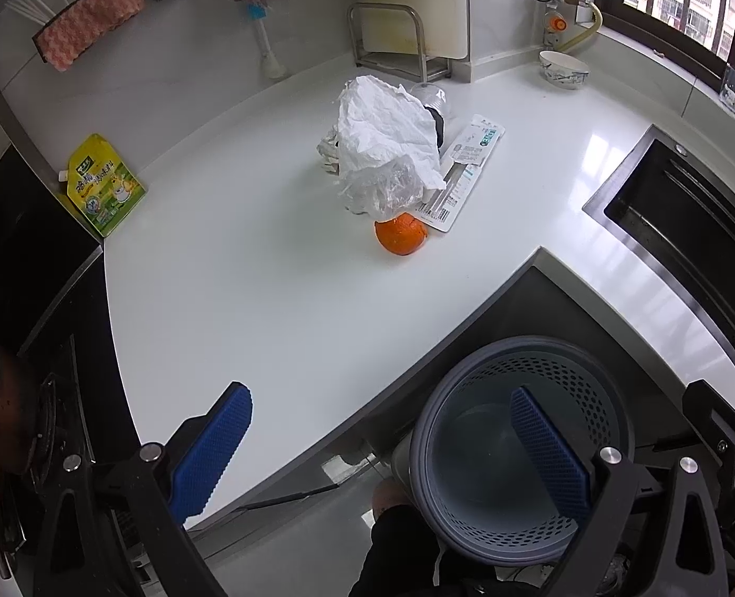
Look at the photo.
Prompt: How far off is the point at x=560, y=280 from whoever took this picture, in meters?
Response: around 0.314 meters

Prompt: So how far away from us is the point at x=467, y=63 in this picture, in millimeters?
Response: around 480 millimeters

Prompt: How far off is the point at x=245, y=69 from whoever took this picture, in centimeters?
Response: around 48.3 centimeters

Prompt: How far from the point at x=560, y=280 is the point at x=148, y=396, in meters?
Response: around 0.488 meters

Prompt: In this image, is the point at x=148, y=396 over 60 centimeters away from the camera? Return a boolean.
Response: false

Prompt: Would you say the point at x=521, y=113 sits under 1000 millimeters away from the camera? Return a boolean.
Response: true

